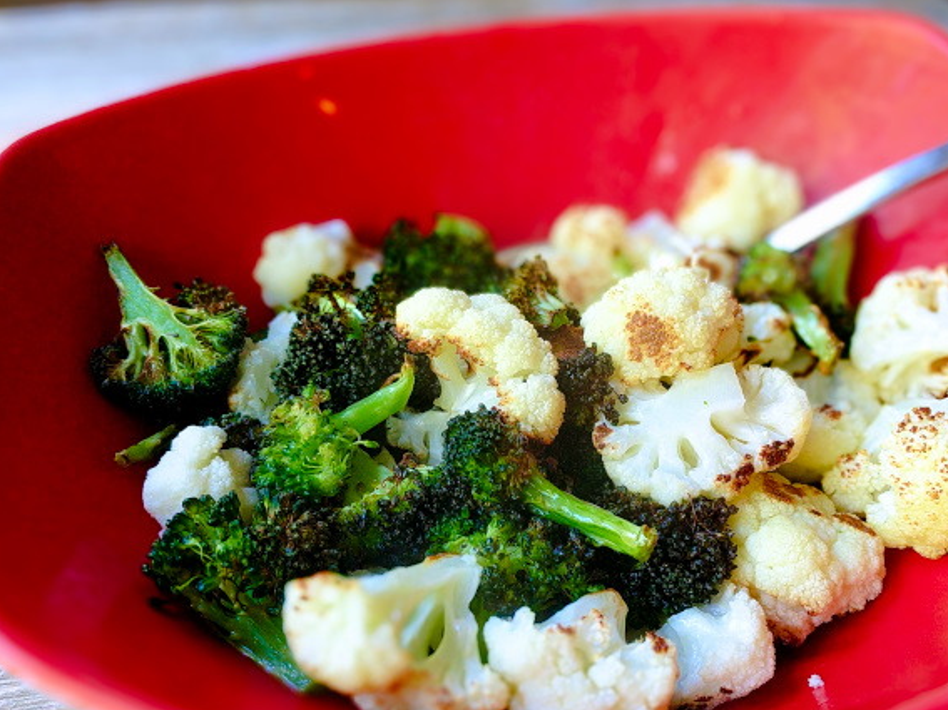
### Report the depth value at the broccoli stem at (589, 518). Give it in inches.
10.7 in

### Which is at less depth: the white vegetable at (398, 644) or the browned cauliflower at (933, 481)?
the white vegetable

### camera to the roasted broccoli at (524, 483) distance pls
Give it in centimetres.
27.3 cm

